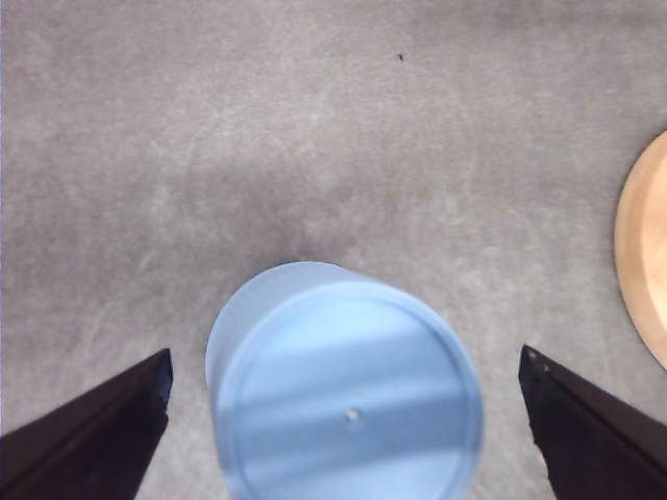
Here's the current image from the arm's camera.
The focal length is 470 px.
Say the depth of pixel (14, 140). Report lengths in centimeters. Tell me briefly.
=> Measured from the camera, pixel (14, 140) is 19.8 centimeters away.
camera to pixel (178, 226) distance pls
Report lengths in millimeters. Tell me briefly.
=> From the viewpoint of this photo, pixel (178, 226) is 204 millimeters away.
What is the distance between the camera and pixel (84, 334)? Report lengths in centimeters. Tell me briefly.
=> From the viewpoint of this photo, pixel (84, 334) is 19.3 centimeters away.
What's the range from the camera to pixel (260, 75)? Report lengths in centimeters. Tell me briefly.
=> The range from the camera to pixel (260, 75) is 21.8 centimeters.
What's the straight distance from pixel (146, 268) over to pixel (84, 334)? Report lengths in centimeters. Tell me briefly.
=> The distance from pixel (146, 268) to pixel (84, 334) is 3.5 centimeters.
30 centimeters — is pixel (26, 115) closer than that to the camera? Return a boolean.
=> true
